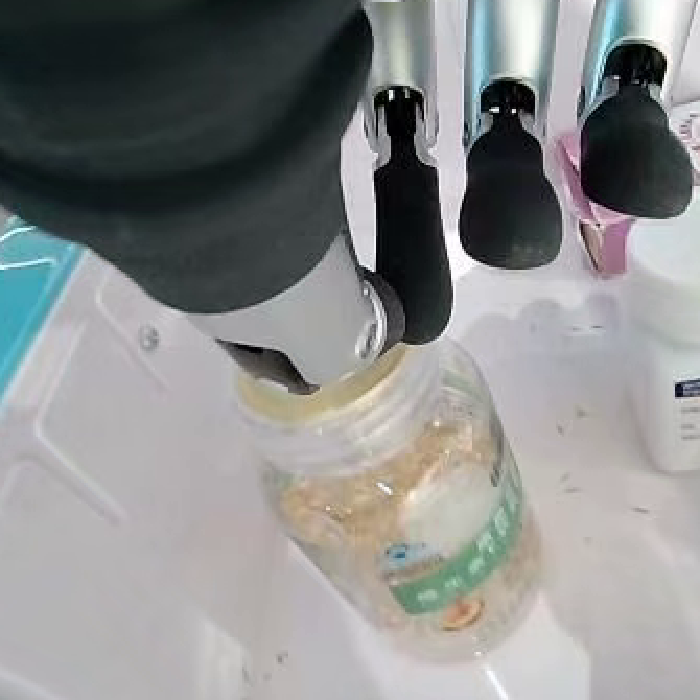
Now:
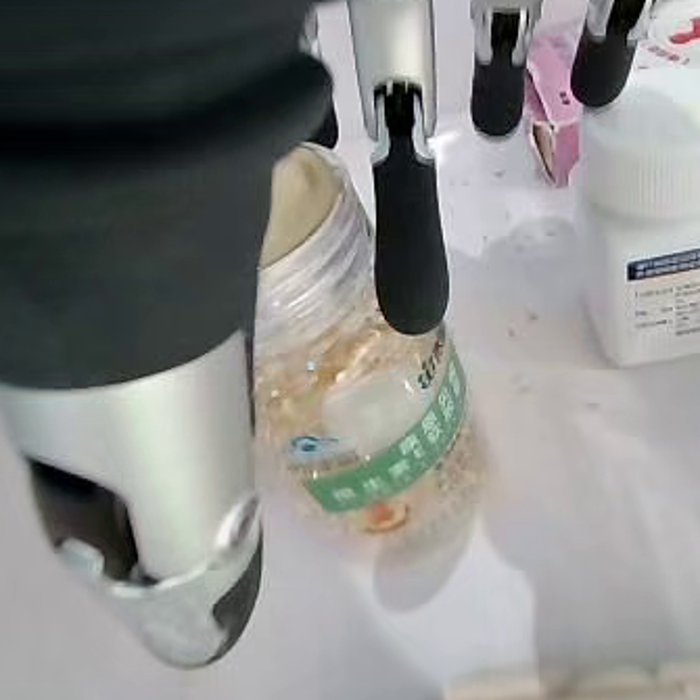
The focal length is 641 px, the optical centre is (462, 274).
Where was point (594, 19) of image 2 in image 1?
moved
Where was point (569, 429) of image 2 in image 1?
[619, 534]
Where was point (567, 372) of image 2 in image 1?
[616, 474]
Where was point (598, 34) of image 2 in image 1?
moved
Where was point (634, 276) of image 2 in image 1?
[680, 394]
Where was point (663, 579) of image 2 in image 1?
out of view
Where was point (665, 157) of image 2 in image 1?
out of view
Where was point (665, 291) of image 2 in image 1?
out of view
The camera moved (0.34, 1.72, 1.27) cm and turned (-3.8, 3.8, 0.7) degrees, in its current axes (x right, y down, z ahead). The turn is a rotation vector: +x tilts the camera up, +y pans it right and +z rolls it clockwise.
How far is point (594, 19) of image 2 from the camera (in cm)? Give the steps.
Match in image 1: it moved, so can't triangulate
Depth ≈ 13.1 cm
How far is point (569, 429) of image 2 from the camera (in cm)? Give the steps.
Match in image 1: (619, 534)
Lens distortion: small
Without the rotation = (619, 534) rotated by (3.8, -3.8, -0.7) degrees = (574, 481)
Shift in y = 481 - 429 = 52 px
Pixels from centre = 481 - 274 = 207 px
Depth = (focal length · move down - pixels from centre · move ahead) / shift = (641 · 1.72 - 207 · 1.27) / 52 = (1102.52 - 262.89) / 52 = 839.63 / 52 = 16.1 cm
